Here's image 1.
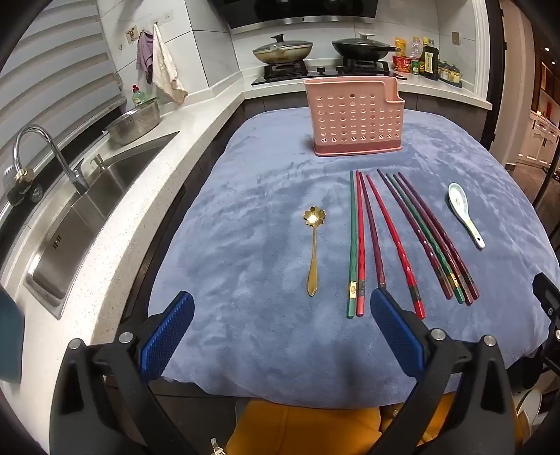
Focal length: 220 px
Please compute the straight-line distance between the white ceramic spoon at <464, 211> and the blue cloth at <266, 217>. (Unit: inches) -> 12.1
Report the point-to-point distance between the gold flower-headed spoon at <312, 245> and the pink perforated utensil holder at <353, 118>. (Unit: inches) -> 9.6
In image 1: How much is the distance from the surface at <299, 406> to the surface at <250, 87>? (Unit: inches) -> 42.1
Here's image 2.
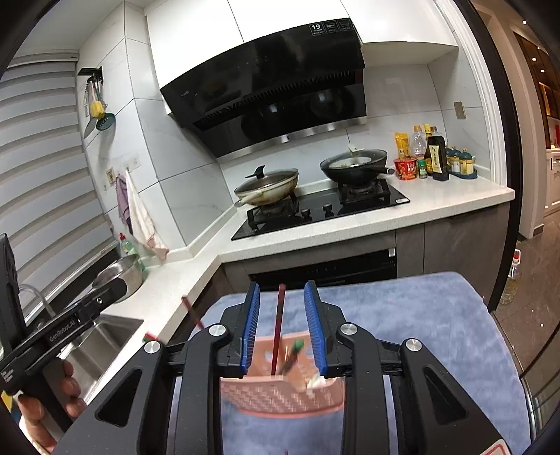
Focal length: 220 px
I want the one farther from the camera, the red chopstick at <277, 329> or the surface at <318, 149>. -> surface at <318, 149>
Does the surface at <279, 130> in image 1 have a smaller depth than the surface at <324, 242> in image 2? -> yep
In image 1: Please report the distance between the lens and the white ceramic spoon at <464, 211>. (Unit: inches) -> 9.4
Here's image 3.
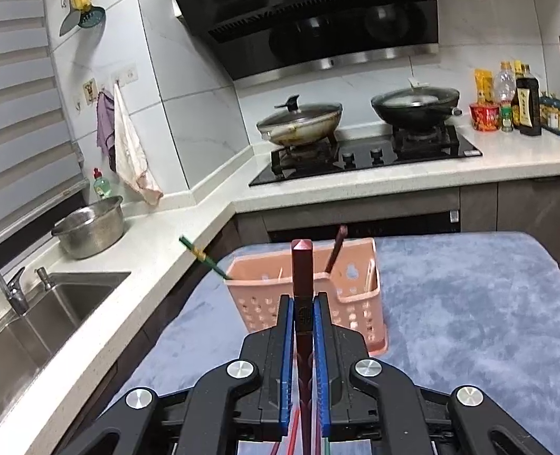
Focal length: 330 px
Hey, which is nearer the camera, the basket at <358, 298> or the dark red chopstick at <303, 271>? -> dark red chopstick
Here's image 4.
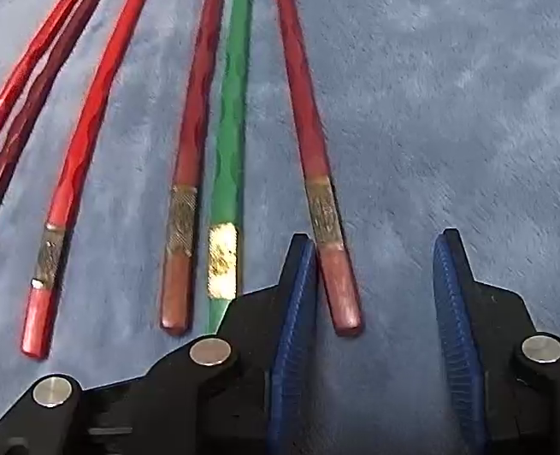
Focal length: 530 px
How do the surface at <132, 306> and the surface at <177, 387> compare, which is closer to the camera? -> surface at <177, 387>
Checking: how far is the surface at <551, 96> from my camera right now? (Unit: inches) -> 5.1
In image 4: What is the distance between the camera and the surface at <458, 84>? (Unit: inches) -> 5.5
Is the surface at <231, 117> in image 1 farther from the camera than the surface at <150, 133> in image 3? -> nope
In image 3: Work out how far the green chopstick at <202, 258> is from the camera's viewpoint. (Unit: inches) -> 15.2
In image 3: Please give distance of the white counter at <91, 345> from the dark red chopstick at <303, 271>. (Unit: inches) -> 22.1
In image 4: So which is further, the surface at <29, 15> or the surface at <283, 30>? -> surface at <29, 15>
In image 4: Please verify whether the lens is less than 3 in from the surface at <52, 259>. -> nope
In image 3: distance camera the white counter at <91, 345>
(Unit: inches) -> 19.4
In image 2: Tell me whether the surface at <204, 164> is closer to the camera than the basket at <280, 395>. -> nope
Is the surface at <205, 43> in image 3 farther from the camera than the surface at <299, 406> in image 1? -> yep
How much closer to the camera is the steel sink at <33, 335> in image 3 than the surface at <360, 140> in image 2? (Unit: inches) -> 15.5
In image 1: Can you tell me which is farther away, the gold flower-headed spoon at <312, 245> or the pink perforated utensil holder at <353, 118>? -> pink perforated utensil holder
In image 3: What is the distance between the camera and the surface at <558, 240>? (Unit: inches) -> 30.4
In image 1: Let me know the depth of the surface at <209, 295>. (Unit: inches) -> 9.5
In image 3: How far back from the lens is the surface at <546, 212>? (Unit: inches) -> 29.6
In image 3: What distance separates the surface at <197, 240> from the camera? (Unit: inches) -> 32.1
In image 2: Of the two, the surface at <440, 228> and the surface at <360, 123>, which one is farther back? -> surface at <360, 123>
